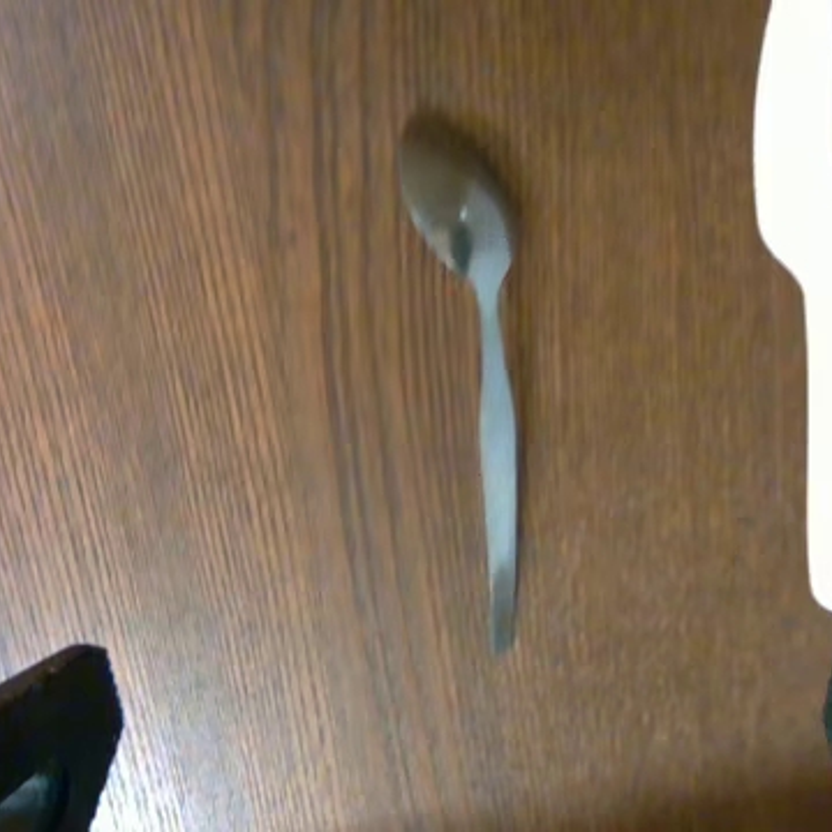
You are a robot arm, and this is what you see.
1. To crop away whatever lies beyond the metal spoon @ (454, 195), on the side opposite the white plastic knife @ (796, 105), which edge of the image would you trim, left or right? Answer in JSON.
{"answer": "left"}
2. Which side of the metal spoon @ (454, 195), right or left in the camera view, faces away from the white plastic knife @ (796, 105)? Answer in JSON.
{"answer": "left"}
